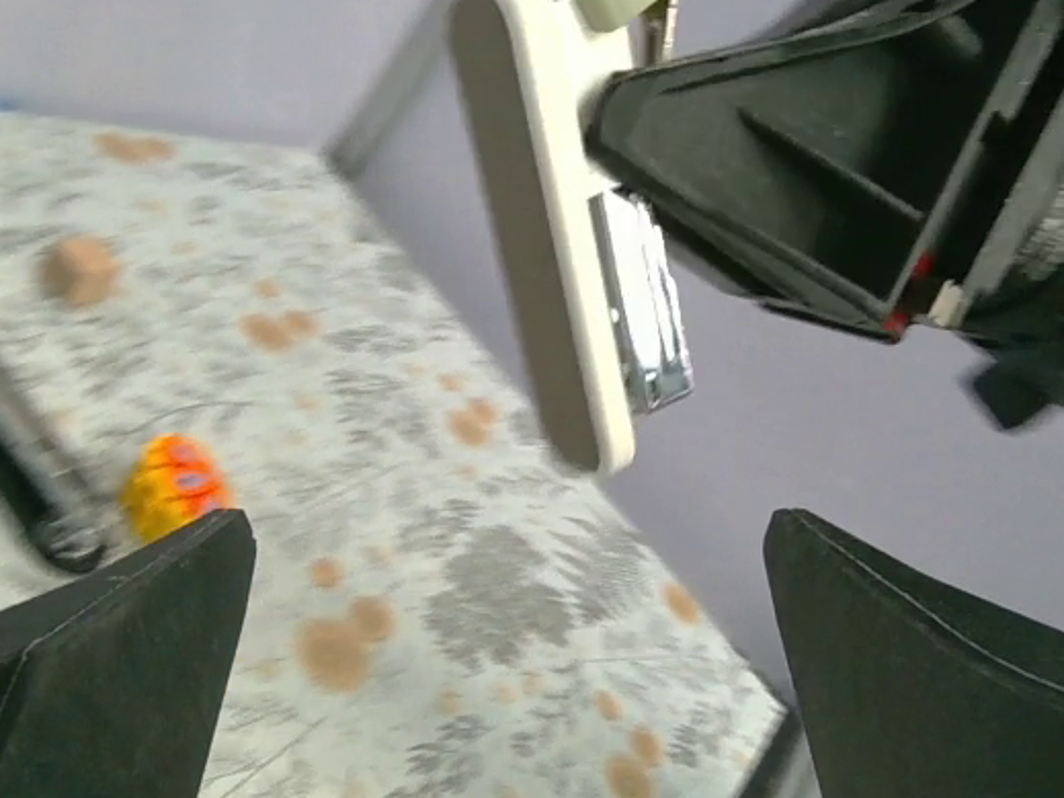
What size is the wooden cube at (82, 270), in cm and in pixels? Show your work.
Actual size ~ 4.3 cm
Edge pixels: (44, 270), (117, 270)
Size in pixels = 117 - 44 = 73 px
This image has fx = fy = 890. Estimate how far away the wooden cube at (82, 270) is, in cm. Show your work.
Distance = focal length * actual size / size in pixels = 890 * 4.3 / 73 = 52.4 cm
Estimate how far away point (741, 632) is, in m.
0.84
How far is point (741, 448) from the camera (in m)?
0.81
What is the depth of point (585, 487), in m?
0.80
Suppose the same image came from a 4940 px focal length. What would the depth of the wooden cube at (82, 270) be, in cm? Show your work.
Distance = focal length * actual size / size in pixels = 4940 * 4.3 / 73 = 291.0 cm
